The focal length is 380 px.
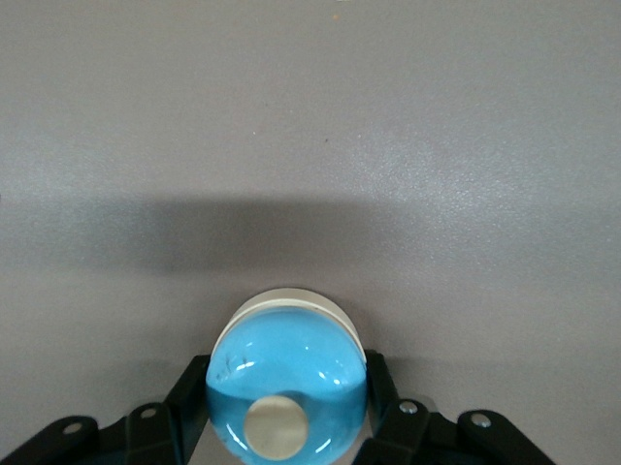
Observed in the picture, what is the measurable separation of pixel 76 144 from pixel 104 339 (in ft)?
0.27

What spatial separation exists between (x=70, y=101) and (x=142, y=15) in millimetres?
46

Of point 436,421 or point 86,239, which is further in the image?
point 86,239

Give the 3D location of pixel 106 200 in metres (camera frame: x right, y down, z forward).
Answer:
(-0.086, -0.014, 0.155)

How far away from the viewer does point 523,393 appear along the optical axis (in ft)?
0.48

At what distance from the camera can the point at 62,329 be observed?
0.16m

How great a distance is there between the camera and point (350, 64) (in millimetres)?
145

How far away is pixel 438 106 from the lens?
14.4cm

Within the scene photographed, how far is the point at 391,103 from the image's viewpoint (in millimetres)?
145

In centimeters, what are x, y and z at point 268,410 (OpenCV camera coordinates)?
(-1.4, 5.5, 11.6)

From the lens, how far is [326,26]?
5.71 inches

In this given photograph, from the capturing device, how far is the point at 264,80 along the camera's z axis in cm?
14.8

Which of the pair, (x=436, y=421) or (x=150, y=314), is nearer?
(x=436, y=421)

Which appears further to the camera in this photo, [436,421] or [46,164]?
[46,164]

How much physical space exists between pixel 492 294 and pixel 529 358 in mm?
30

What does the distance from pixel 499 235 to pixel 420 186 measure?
0.04 meters

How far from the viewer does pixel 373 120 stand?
146mm
